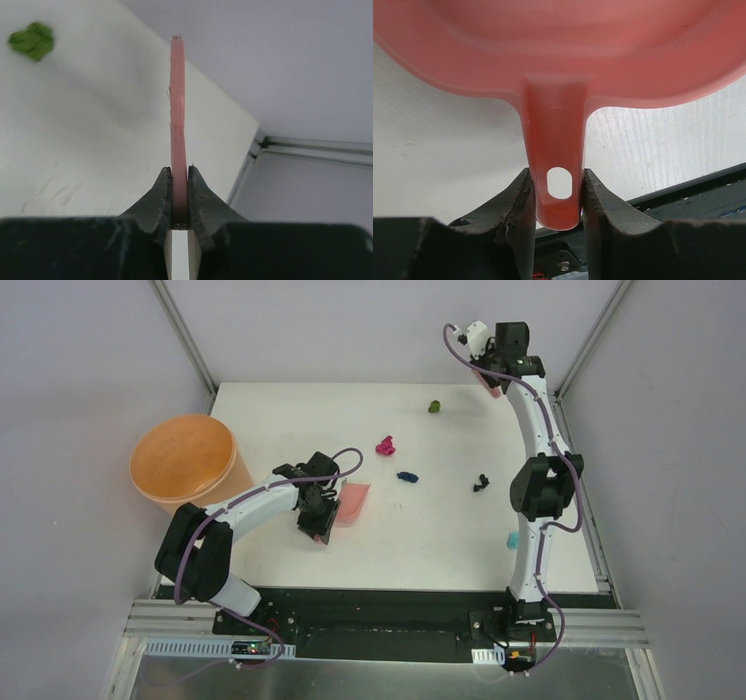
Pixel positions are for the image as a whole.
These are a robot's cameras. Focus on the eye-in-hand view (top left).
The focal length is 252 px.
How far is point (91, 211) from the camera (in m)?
0.332
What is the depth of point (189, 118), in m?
0.399
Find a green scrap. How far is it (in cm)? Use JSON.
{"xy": [32, 40], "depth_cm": 27.4}
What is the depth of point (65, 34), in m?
0.295
